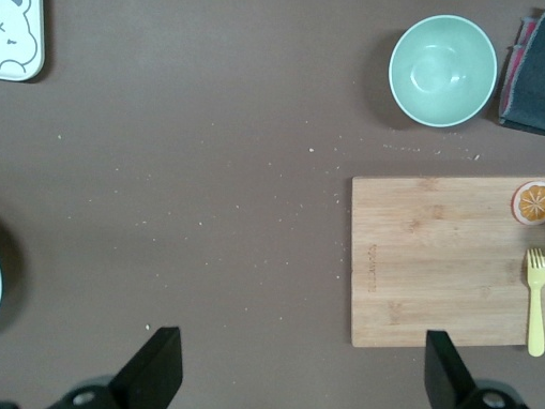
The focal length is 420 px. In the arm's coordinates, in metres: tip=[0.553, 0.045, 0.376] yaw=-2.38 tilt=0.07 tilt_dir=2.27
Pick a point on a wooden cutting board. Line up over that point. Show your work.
Wooden cutting board: at (440, 245)
Where the gripper would land: (324, 181)
Offset right in the image ≈ 0.151 m
Offset up in the image ≈ -0.086 m
Image right, in the arm's axes = (cos(yaw), sin(yaw)) = (cos(-2.38), sin(-2.38)) = (-0.724, -0.690)
Image up, in the arm's axes = (-sin(yaw), cos(yaw)) = (0.690, -0.724)
Move = offset right * image right + offset up * image up = 0.151 * (-0.724, -0.690) + (-0.086) * (0.690, -0.724) = (-0.169, -0.042) m
Target = tip + move = (0.553, 0.045) + (-0.169, -0.042) = (0.384, 0.003) m
Distance to move = sqrt((-0.169)^2 + (-0.042)^2) = 0.174 m
Lined up before the move (within 0.02 m)? 0.174 >= 0.02, so no
